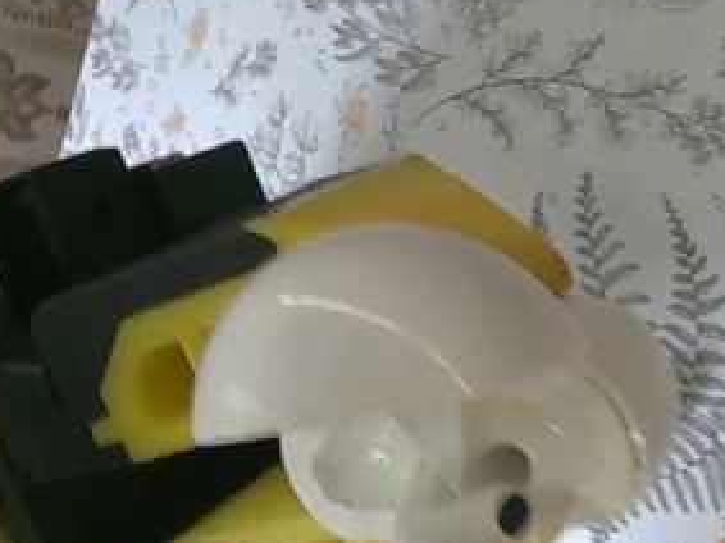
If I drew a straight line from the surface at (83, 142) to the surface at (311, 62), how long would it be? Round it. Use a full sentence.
The 3D distance between the surface at (83, 142) and the surface at (311, 62) comes to 0.23 m.

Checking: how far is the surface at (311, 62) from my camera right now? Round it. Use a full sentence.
The depth at the surface at (311, 62) is 0.41 m.

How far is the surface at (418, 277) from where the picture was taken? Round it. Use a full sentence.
The distance between the lens and the surface at (418, 277) is 0.10 m.

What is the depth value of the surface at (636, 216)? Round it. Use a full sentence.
The distance from the camera to the surface at (636, 216) is 0.27 m.

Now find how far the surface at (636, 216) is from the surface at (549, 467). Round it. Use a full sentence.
The segment joining the surface at (549, 467) and the surface at (636, 216) has a length of 0.18 m.

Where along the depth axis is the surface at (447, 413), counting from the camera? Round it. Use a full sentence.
The depth at the surface at (447, 413) is 0.11 m.

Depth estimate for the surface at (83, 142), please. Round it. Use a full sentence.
Seen from the camera, the surface at (83, 142) lies at a depth of 0.59 m.

